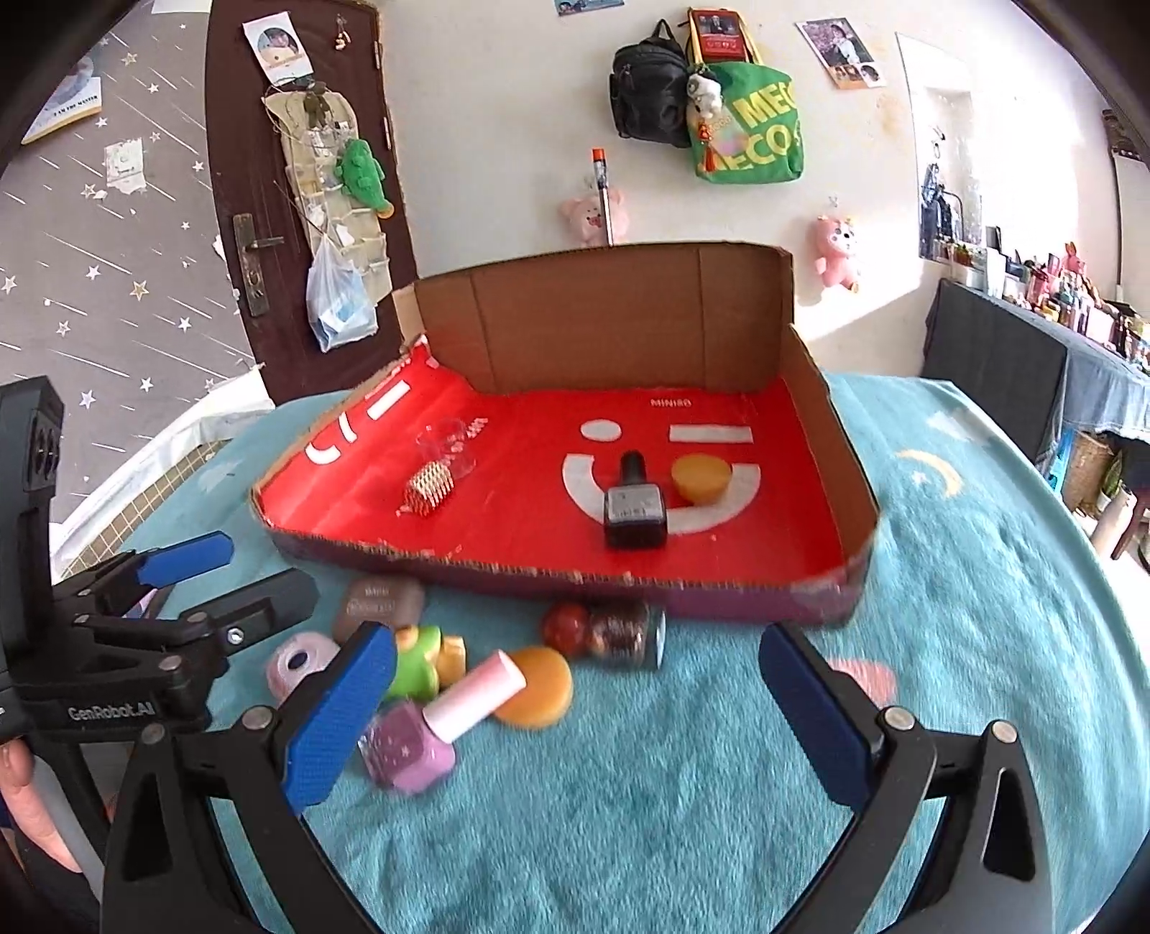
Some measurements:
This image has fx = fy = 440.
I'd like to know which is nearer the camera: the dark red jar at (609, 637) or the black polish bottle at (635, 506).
dark red jar
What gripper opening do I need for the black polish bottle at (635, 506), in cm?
3.3
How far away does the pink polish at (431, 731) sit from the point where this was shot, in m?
0.149
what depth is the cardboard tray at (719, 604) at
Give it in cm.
17.6
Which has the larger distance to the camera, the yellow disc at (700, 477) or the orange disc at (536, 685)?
yellow disc
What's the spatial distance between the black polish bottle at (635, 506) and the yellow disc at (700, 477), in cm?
5.1
